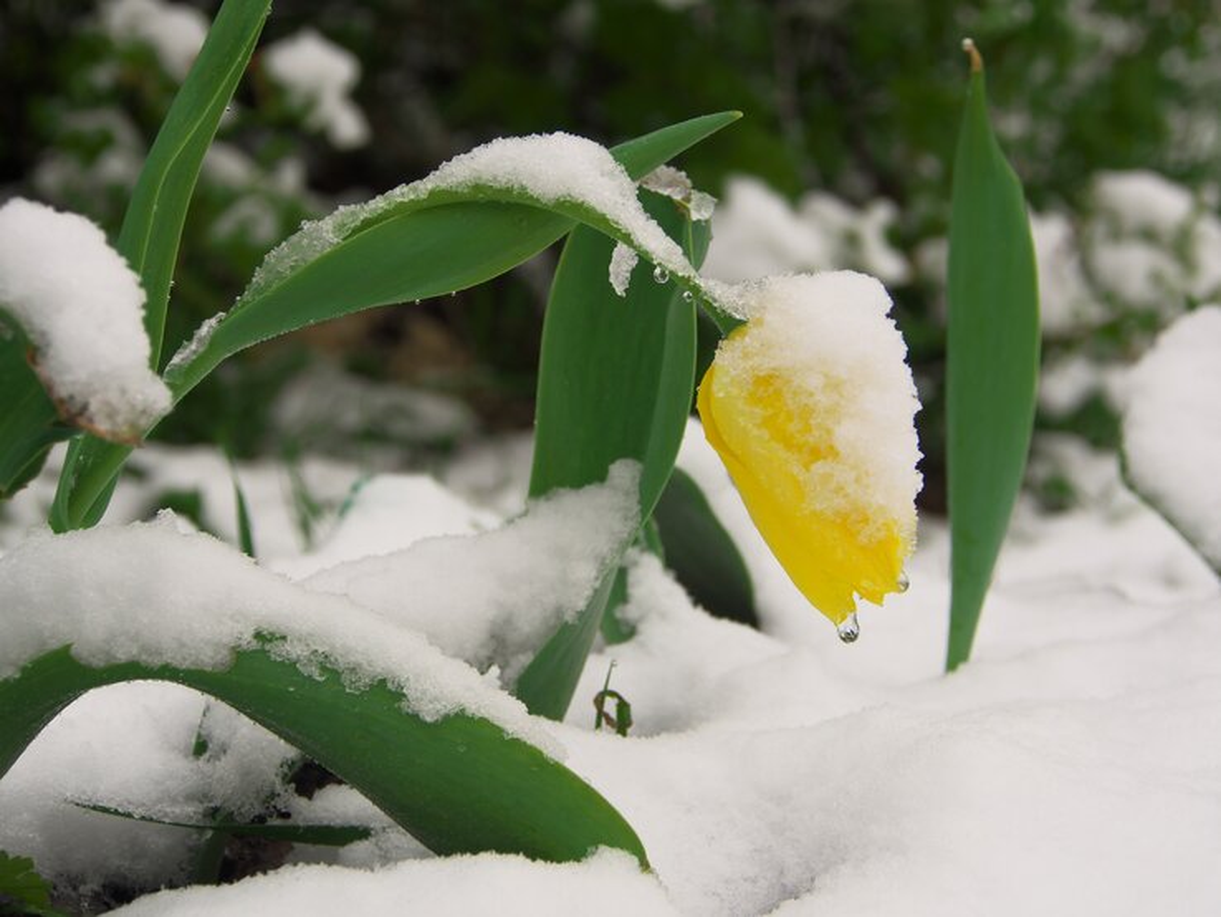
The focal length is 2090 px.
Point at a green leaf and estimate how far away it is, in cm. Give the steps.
Pixel: (384, 277)
Edges: (57, 495), (732, 113)
Apparent span = sqrt((732 - 57)^2 + (495 - 113)^2) = 776 px
Real span ≈ 13.2 cm
Depth = focal length * real span / apparent span = 2090 * 13.2 / 776 = 35.6 cm
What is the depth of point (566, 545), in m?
0.415
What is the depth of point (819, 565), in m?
0.334
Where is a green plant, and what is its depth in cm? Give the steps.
Pixel: (986, 358)
Edges: (957, 666), (972, 45)
Apparent span = sqrt((972 - 957)^2 + (666 - 45)^2) = 621 px
Real span ≈ 14.3 cm
Depth = focal length * real span / apparent span = 2090 * 14.3 / 621 = 48.1 cm
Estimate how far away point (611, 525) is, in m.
0.409
